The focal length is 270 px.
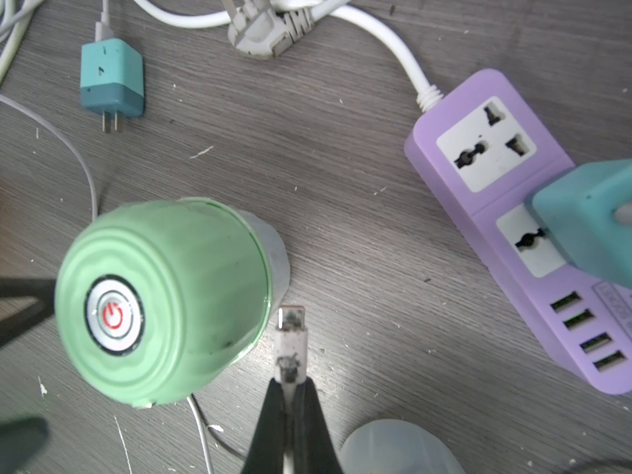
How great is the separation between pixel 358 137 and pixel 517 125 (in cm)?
8.3

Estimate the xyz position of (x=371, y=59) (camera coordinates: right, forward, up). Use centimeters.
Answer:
(3.6, 17.9, 10.9)

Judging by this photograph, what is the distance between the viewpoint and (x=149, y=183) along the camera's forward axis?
8.56 inches

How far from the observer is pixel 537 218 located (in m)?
0.135

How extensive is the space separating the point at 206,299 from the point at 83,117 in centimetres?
25.2

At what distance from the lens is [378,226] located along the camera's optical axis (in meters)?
0.183

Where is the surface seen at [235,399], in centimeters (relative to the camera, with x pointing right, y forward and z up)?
(-6.6, 21.0, -12.3)

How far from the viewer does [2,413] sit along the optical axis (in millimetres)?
271

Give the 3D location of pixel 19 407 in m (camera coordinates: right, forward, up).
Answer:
(-0.327, 0.265, -0.176)

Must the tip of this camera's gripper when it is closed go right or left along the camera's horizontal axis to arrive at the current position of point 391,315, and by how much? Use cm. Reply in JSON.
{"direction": "right", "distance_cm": 5.7}

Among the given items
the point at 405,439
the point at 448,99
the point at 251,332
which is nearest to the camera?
the point at 251,332

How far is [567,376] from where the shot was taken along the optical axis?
16.6cm

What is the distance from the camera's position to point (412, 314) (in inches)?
7.14

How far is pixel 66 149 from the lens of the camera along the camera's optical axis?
23.4cm

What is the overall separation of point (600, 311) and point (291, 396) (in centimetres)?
15.1

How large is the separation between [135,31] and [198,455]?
34.1 cm

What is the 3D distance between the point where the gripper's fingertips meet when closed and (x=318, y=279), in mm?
101

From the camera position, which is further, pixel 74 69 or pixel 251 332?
pixel 74 69

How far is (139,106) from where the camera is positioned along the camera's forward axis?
0.682ft

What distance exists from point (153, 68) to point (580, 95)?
0.291 m

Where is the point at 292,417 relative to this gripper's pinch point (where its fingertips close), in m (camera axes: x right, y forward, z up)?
(0.000, -0.019, 0.003)

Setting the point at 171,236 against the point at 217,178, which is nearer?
the point at 171,236

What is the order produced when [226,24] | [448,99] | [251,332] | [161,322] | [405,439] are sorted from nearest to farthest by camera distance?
[161,322] < [251,332] < [448,99] < [405,439] < [226,24]

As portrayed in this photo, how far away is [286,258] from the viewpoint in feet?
0.634

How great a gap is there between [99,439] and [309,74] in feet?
1.190

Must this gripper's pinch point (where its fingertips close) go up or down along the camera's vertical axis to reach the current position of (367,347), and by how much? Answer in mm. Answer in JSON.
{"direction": "down", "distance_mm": 21}
